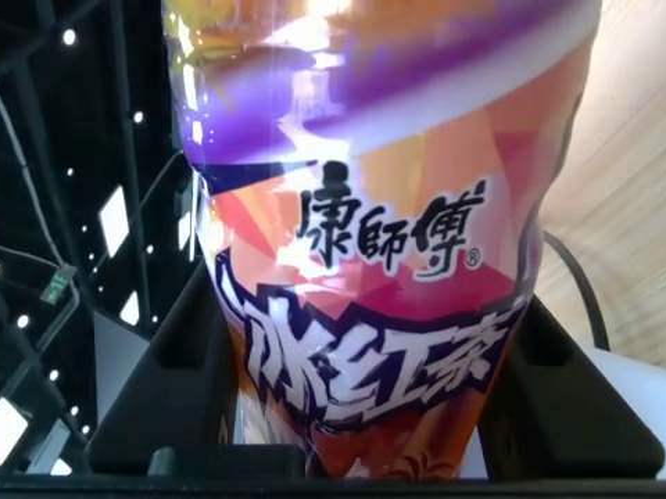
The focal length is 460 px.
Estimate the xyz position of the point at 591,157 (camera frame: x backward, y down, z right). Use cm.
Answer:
(-28.0, -5.6, 15.5)

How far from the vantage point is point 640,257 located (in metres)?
0.21

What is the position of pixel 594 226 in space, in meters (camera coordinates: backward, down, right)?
(-0.253, -0.012, 0.142)

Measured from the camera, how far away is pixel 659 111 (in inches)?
9.28

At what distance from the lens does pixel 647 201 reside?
0.22 m

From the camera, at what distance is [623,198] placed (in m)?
0.24

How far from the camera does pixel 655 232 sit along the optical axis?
208 millimetres

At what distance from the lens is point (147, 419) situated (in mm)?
68

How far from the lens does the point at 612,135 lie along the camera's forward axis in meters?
0.27

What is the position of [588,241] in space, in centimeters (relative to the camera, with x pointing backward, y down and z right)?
(-25.2, -0.4, 13.8)

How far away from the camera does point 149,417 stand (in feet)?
0.22

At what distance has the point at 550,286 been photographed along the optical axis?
0.888 feet
